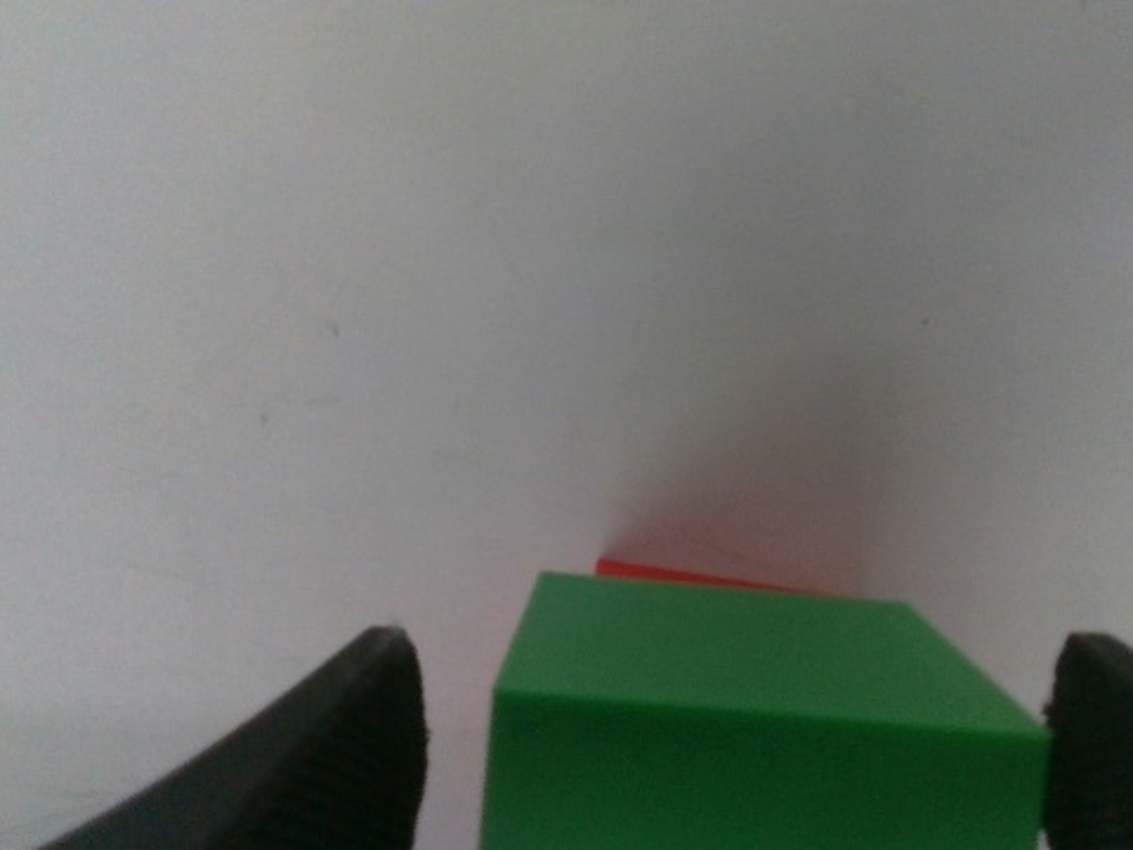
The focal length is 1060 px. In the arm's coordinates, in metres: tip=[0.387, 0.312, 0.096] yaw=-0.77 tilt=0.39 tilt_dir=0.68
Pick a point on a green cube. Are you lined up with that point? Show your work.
Green cube: at (761, 723)
Going straight down, the gripper lands at: (725, 718)
Error right in the picture ≈ 0.001 m
Error up in the picture ≈ 0.005 m
Picture right, in the arm's axes = (cos(yaw), sin(yaw)) = (cos(-0.77), sin(-0.77)) = (0.718, -0.696)
Picture up, in the arm's axes = (-sin(yaw), cos(yaw)) = (0.696, 0.718)
Move = error right · picture right + error up · picture up = 0.001 · (0.718, -0.696) + 0.005 · (0.696, 0.718) = (0.004, 0.003) m
New position = tip + move = (0.387, 0.312) + (0.004, 0.003) = (0.391, 0.315) m
Distance to move = √(0.004² + 0.003²) = 0.005 m
Lined up (within 0.02 m)? 0.005 < 0.02, so yes
